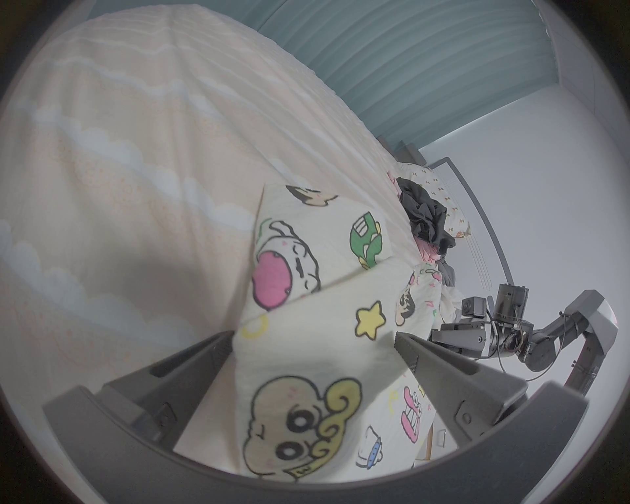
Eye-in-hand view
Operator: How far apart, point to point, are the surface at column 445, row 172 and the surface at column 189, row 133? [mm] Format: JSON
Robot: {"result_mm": 1719}
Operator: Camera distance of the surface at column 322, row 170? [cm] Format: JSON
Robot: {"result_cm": 20.6}
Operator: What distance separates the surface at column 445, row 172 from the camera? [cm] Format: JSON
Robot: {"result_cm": 114.9}
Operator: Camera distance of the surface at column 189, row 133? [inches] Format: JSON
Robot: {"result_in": 3.2}
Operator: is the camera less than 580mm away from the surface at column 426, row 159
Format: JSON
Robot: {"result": false}
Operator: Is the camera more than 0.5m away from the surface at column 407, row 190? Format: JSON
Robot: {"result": true}
